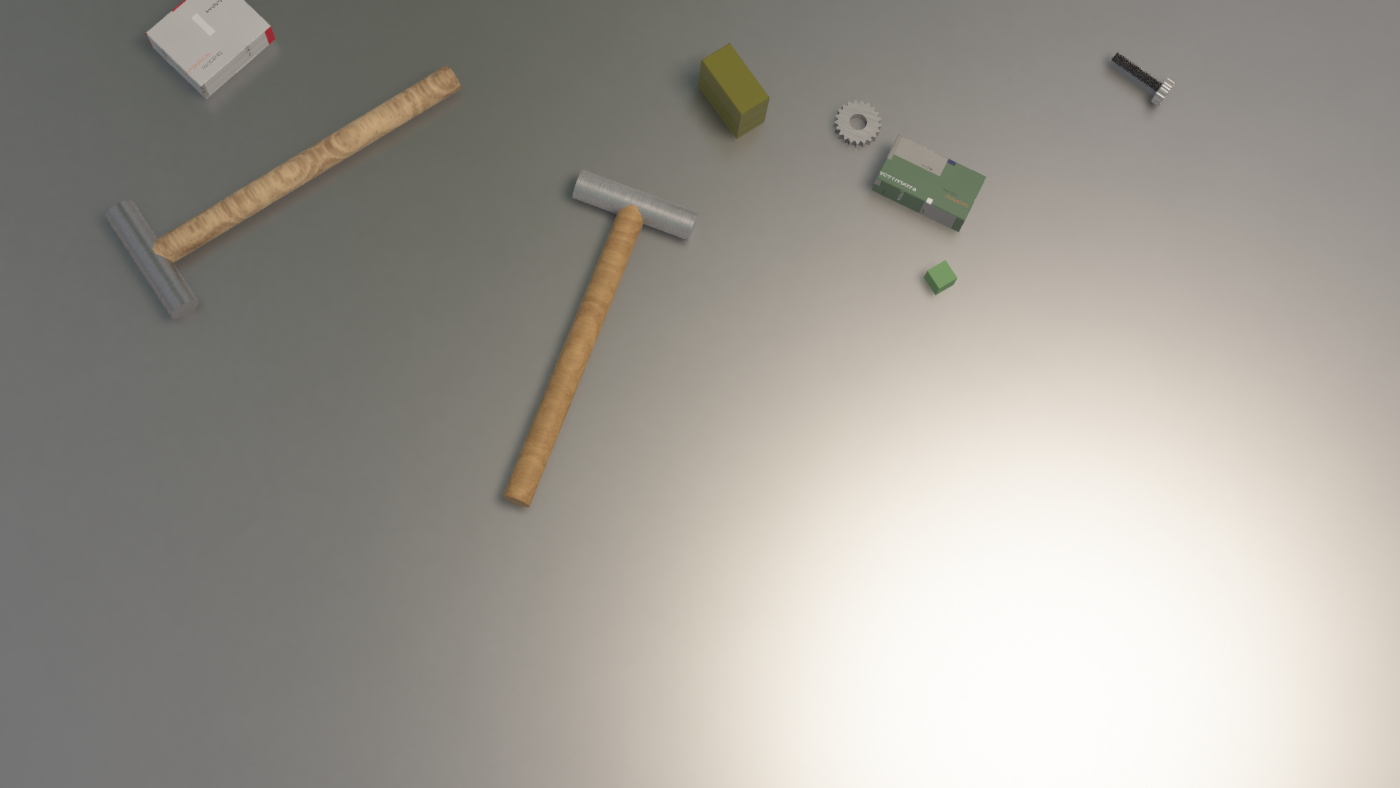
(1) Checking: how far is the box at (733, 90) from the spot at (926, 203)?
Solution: 0.7 ft
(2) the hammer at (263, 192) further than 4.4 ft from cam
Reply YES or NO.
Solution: YES
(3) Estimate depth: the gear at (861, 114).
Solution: 6.0 ft
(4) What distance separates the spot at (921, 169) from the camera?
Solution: 5.9 ft
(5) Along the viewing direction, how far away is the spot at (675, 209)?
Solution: 5.8 ft
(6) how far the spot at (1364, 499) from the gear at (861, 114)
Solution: 1.8 ft
